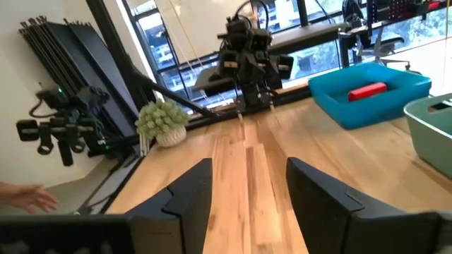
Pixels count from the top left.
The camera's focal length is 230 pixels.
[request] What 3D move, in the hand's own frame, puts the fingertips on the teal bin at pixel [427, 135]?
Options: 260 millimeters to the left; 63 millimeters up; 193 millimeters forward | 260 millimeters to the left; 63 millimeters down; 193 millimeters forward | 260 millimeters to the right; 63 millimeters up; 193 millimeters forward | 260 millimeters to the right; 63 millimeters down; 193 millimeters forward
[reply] 260 millimeters to the right; 63 millimeters down; 193 millimeters forward
